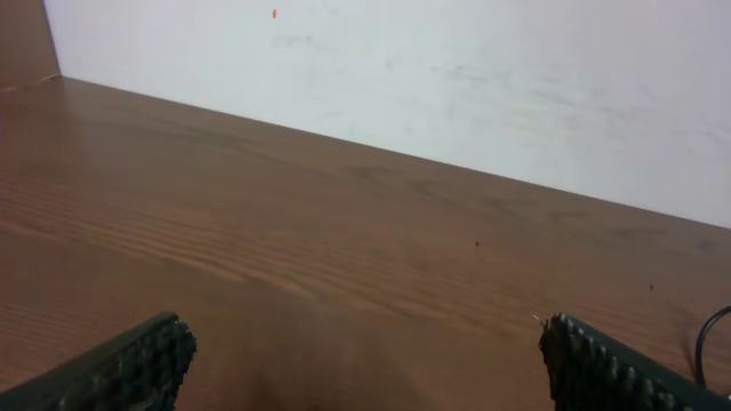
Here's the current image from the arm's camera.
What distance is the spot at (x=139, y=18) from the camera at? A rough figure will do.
0.54 meters
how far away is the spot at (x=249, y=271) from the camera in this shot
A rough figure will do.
0.33 meters
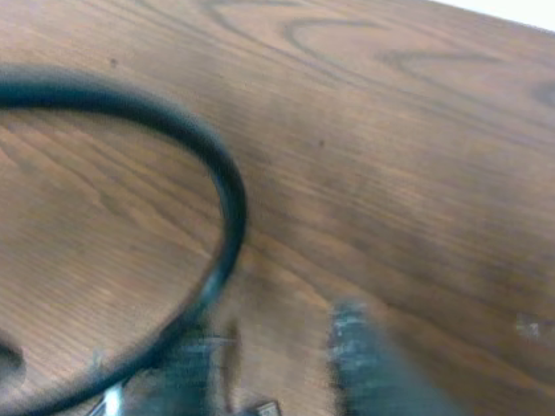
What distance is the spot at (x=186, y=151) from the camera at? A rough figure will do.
0.35 meters
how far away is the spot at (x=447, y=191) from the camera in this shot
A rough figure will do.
0.33 meters
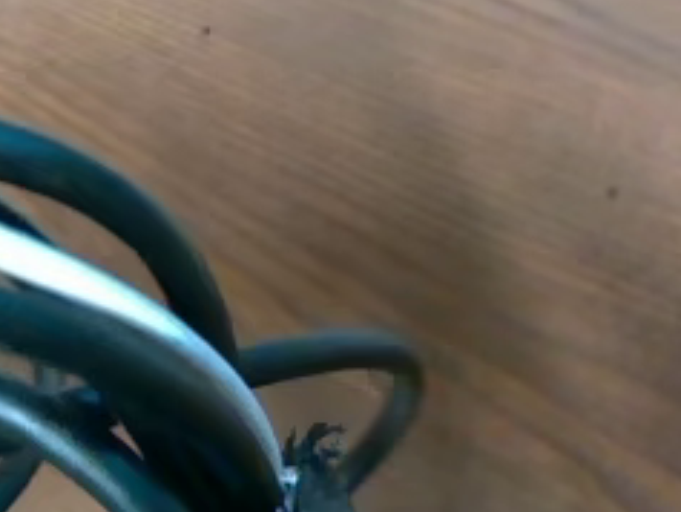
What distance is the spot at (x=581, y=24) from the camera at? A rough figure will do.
0.45 meters
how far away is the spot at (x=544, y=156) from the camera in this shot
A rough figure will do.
0.41 meters
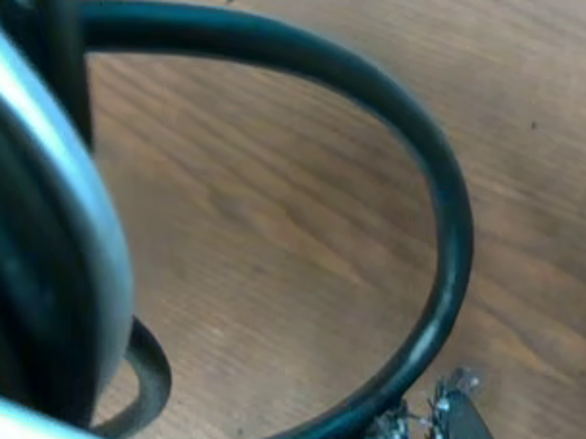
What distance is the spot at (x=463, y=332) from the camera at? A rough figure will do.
0.28 meters
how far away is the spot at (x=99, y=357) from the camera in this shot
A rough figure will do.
0.08 meters
